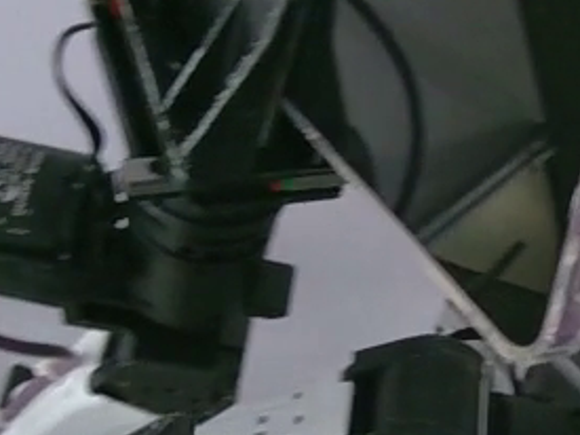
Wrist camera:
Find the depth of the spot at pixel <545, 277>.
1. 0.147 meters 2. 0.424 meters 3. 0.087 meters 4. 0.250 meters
1.
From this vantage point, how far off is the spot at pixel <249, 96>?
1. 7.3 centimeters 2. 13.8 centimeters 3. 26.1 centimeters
3.
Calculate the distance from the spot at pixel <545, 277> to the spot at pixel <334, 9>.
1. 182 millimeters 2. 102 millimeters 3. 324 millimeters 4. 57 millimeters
2.
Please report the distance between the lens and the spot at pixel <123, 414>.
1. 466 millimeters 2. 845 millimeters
1.
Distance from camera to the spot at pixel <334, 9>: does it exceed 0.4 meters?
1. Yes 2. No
2.
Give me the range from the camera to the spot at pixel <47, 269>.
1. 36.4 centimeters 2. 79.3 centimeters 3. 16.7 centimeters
1.
